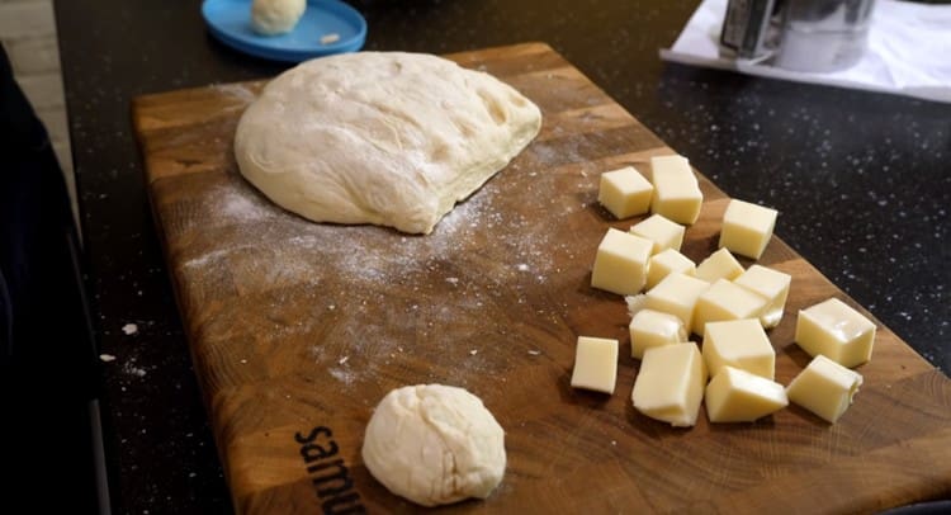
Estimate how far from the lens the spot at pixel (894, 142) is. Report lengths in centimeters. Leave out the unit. 98.2
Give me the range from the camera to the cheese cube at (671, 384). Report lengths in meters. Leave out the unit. 0.663
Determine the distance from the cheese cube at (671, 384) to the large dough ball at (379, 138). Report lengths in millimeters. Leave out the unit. 257
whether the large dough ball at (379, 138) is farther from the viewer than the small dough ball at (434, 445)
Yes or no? Yes.
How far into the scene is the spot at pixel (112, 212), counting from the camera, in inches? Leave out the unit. 34.0
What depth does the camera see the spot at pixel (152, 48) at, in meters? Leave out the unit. 1.082
